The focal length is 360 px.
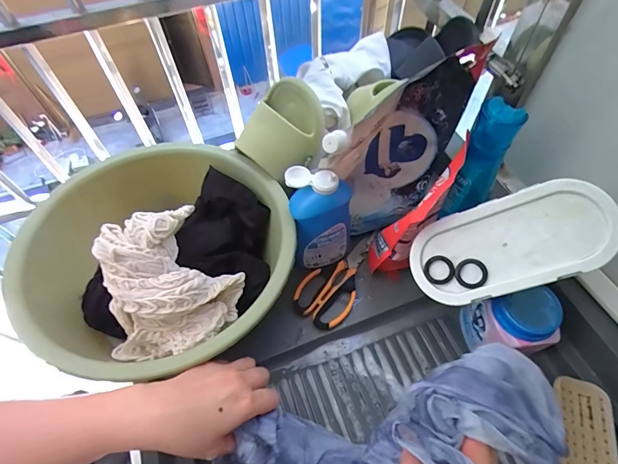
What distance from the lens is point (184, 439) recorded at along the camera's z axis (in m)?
0.322

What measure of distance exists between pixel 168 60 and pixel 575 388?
1.335m

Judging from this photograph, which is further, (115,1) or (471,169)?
(115,1)

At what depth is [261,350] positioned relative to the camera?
51.7cm

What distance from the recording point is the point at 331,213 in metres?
0.467

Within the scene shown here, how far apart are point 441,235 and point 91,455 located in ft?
1.364

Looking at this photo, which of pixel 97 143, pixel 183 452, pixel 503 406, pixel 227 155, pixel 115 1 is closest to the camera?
pixel 503 406

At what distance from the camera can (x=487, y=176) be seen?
47.9cm

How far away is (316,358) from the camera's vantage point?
52.2 centimetres

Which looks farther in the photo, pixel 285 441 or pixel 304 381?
pixel 304 381

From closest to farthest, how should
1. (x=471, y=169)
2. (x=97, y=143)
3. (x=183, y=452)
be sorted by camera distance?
(x=183, y=452) < (x=471, y=169) < (x=97, y=143)

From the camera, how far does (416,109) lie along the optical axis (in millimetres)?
469

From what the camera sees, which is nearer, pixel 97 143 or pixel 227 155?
pixel 227 155

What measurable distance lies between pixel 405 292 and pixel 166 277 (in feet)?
1.139

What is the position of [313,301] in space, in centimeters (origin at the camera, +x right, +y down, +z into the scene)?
(0.7, 10.4, 53.8)

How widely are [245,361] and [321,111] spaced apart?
0.329 metres

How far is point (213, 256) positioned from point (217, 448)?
241 millimetres

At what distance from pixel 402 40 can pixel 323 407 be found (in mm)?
637

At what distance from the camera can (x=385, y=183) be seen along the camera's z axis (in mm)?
554

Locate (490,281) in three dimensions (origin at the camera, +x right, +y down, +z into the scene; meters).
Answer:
(0.210, 0.057, 0.412)

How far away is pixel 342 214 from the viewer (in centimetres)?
48.3

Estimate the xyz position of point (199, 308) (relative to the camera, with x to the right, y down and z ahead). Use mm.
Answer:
(-138, 96, 450)

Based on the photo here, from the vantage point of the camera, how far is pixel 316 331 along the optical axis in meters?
0.533
